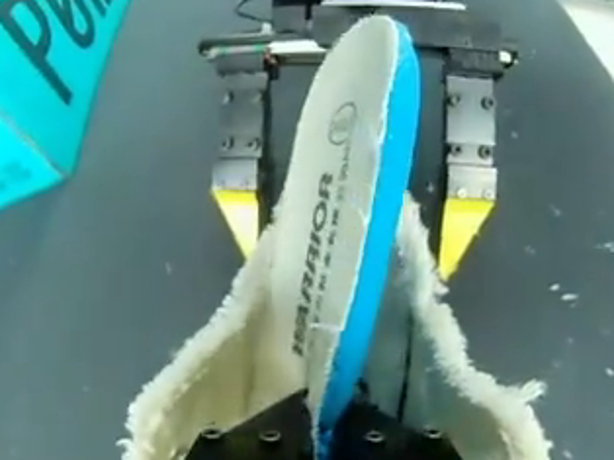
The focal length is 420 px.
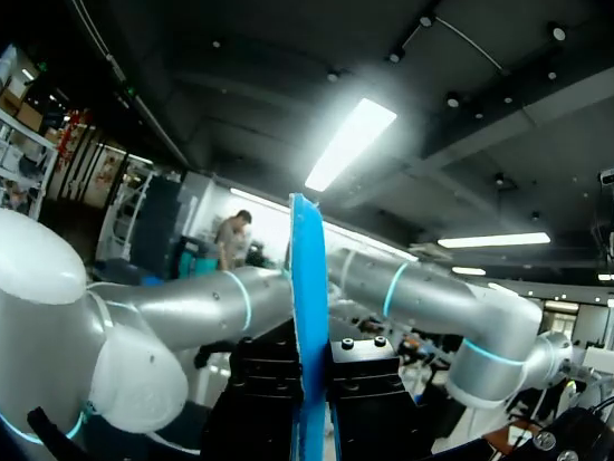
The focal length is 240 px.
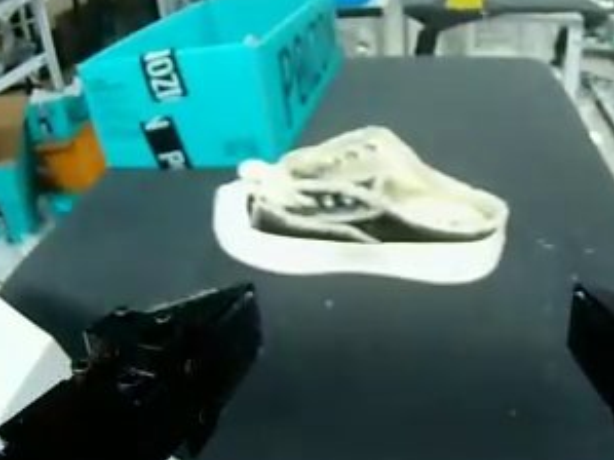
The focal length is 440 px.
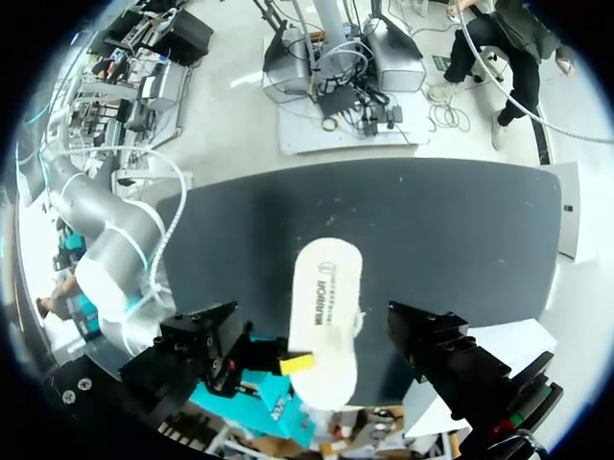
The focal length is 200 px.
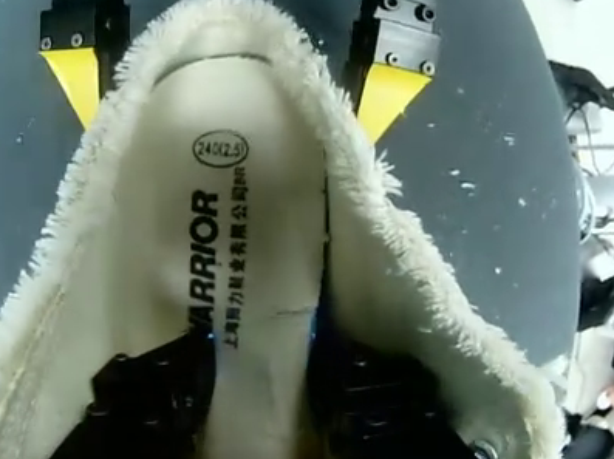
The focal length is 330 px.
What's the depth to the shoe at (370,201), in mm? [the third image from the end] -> Around 312 millimetres
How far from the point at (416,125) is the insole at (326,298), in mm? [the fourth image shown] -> Around 1019 millimetres
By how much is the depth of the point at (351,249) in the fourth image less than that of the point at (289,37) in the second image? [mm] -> 1572 millimetres
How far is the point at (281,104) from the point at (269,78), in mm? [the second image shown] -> Around 392 millimetres
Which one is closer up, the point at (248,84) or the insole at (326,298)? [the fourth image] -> The insole at (326,298)
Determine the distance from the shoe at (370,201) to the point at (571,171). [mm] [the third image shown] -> Around 278 millimetres
